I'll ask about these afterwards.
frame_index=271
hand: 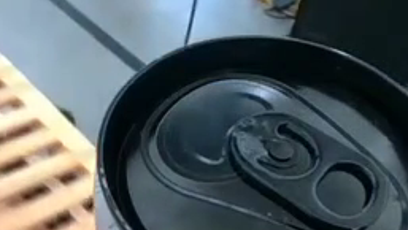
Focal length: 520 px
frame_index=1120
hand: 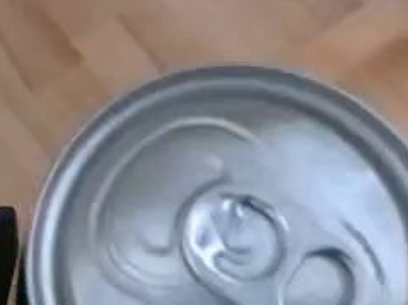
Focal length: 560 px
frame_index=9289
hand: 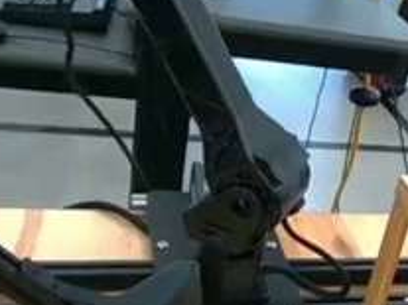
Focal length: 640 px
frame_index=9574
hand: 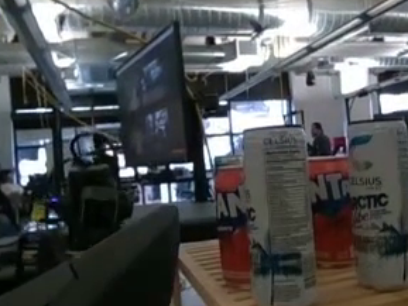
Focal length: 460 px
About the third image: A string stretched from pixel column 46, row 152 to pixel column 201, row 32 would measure 203 cm.
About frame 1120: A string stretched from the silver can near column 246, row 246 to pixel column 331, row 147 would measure 2 cm.
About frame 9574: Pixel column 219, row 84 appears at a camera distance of 511 cm.
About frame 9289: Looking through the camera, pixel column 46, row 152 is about 243 cm away.
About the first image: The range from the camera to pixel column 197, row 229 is 7 cm.
